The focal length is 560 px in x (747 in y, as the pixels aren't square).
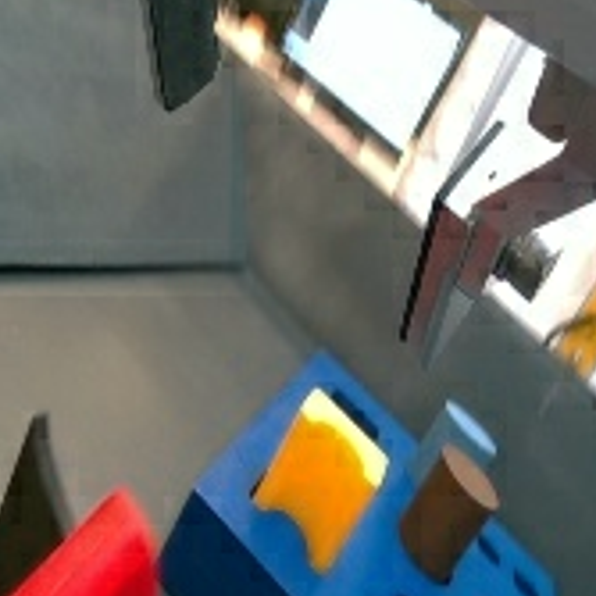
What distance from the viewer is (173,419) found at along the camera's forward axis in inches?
15.26

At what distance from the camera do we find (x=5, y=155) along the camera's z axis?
385mm

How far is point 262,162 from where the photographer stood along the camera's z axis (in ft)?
2.168

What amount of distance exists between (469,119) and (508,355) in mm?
223

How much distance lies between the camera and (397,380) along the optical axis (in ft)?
1.913

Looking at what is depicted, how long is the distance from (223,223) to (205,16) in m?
0.467

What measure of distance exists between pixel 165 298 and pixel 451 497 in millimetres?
280

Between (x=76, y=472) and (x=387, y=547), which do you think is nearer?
(x=76, y=472)

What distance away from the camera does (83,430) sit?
1.078 feet

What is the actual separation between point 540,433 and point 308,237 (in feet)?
0.917

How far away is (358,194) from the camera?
2.028 feet

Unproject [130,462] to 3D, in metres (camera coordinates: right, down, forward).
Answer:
(-0.103, 0.075, 0.335)

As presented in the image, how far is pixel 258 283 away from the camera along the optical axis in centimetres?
64.5

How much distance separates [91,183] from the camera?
0.454 metres

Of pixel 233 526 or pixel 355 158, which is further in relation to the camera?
pixel 355 158

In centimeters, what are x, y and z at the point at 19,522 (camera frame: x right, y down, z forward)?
(-10.9, 6.6, 21.2)

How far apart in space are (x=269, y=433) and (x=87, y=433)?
11.1cm

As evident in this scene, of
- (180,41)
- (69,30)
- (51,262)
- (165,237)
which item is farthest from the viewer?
(165,237)

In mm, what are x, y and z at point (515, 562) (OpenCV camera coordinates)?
(166, 152, 434)

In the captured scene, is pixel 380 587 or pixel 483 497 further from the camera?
pixel 483 497

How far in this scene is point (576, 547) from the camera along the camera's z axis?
518 millimetres

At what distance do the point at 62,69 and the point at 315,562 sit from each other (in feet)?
1.140

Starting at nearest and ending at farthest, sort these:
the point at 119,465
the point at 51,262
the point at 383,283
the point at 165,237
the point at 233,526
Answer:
the point at 233,526 → the point at 119,465 → the point at 51,262 → the point at 165,237 → the point at 383,283
